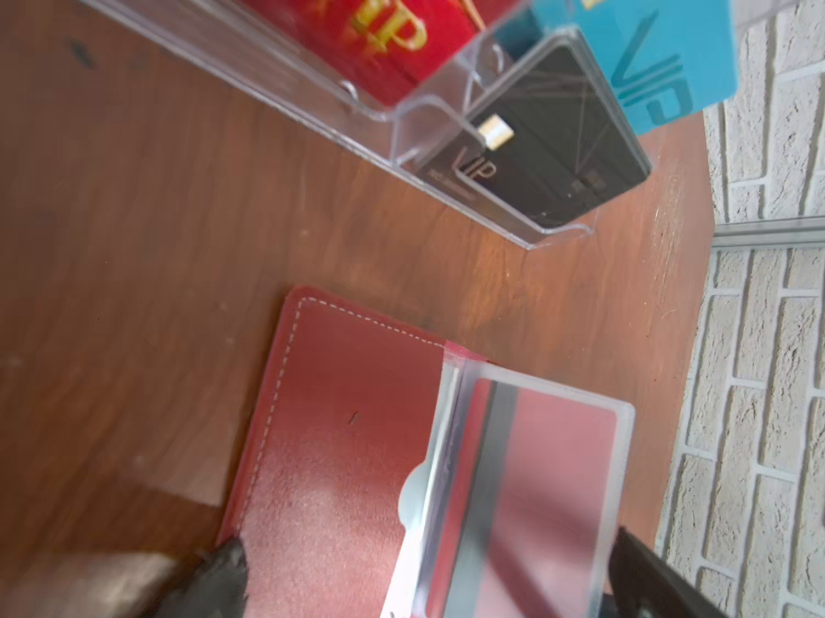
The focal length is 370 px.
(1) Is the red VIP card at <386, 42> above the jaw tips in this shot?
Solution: Yes.
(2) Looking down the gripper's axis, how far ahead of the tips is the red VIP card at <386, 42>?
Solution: 51 mm ahead.
